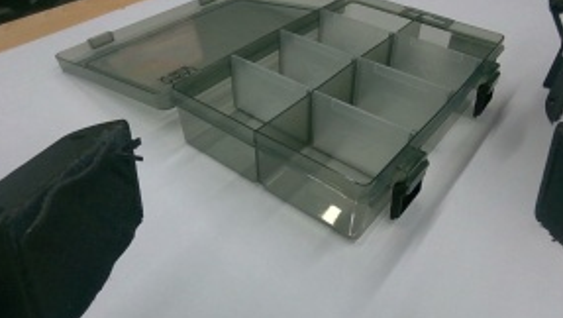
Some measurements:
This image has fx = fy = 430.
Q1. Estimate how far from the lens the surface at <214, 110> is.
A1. About 226 millimeters.

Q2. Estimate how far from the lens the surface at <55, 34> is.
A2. About 382 millimeters.

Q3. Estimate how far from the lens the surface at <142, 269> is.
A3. About 203 millimeters.

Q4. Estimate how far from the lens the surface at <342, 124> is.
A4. About 239 millimeters.

